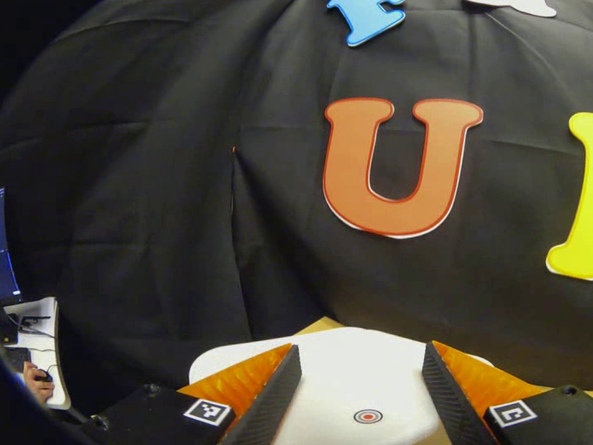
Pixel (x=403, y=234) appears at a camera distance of 42.2cm.
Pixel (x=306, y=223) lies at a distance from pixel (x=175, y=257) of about 36.5cm.
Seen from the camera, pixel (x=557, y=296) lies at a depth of 23.6cm.
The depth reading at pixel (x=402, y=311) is 43.7cm.
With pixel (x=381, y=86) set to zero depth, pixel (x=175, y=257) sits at 20.9cm.
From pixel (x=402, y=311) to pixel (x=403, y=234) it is 16.8cm.
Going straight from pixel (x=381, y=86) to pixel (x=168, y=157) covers 50.5cm.
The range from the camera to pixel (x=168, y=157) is 57.7cm.
